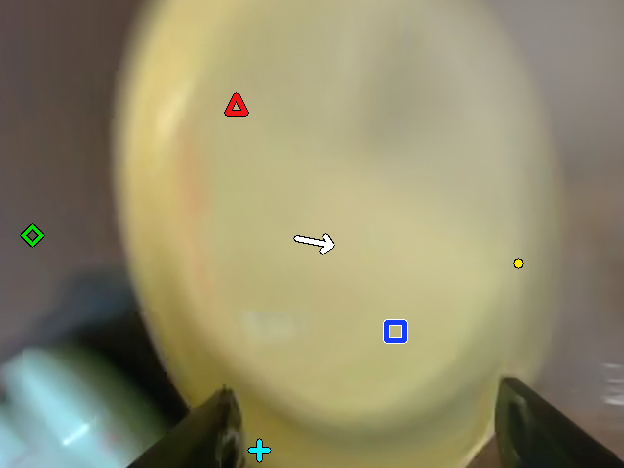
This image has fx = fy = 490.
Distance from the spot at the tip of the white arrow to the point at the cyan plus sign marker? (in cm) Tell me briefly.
Straight line: 12 cm.
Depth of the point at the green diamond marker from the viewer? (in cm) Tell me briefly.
Looks like 36 cm.
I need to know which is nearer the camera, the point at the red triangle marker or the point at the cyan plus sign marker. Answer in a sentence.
That would be the point at the red triangle marker.
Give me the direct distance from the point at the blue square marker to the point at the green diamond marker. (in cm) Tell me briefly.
Best guess: 29 cm.
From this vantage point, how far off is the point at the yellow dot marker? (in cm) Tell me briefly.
Looks like 15 cm.
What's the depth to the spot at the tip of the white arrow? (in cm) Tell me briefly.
Roughly 19 cm from the viewpoint.
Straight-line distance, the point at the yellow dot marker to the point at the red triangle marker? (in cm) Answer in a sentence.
That's roughly 12 cm.
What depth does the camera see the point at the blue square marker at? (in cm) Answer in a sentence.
It's about 18 cm away.
